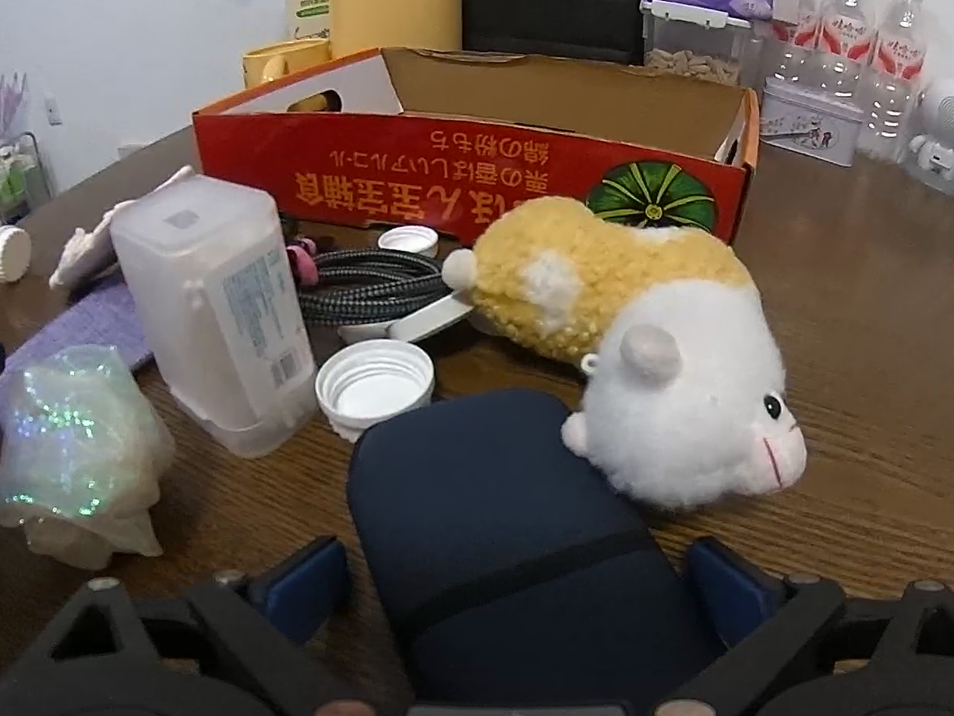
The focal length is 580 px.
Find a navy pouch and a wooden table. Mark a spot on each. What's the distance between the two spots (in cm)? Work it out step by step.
Navy pouch: at (507, 547), depth ≈ 13.3 cm
Wooden table: at (906, 437), depth ≈ 20.2 cm
Gap in the image plane ≈ 16.5 cm
Depth gap = 20.2 - 13.3 = 6.9 cm
Total distance = sqrt(gap in the image plane^2 + depth gap^2) = sqrt(16.5^2 + 6.9^2) = 17.9 cm
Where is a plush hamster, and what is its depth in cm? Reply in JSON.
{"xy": [640, 352], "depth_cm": 12.7}
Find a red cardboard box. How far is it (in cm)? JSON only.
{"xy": [470, 172], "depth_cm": 25.8}
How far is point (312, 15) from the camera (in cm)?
54.3
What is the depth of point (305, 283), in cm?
24.7
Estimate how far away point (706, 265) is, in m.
0.174
